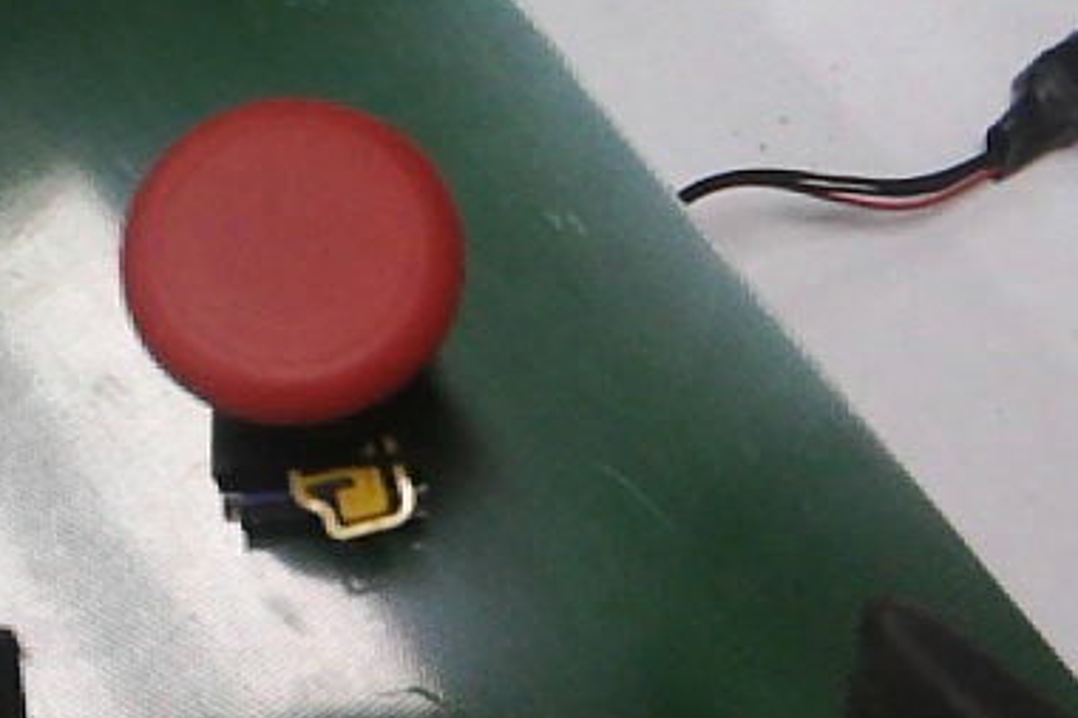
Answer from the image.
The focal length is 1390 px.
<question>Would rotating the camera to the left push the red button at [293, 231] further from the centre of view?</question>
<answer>no</answer>
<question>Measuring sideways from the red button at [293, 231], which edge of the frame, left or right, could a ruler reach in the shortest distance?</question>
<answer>left</answer>
